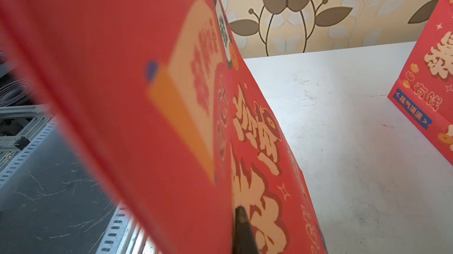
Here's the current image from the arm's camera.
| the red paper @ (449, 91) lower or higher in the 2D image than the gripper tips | Higher. |
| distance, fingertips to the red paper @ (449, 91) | 18 inches. |
